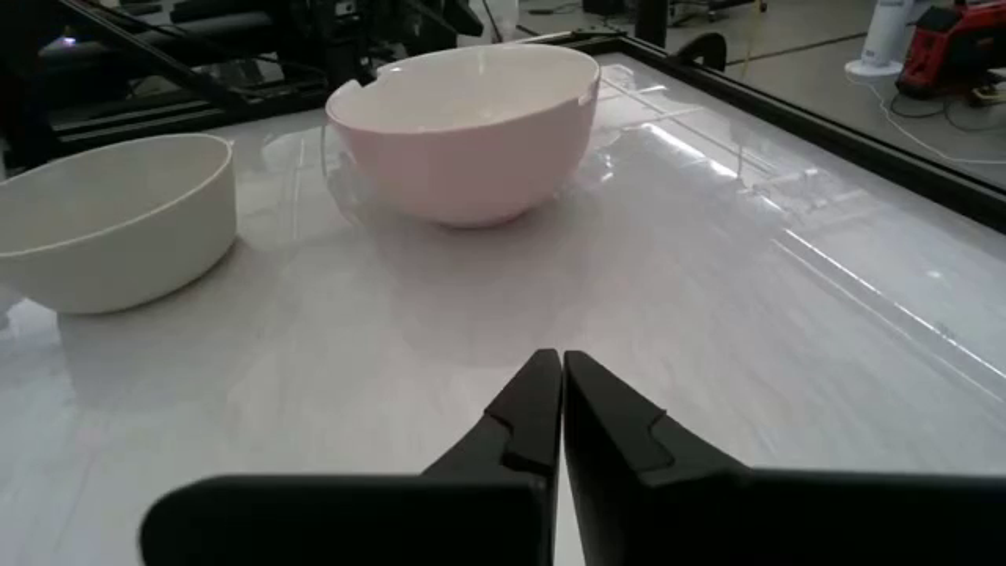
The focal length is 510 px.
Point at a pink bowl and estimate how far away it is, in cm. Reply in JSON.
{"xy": [464, 134], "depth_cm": 28.8}
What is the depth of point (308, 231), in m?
0.42
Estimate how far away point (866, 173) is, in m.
0.41
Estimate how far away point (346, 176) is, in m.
0.51
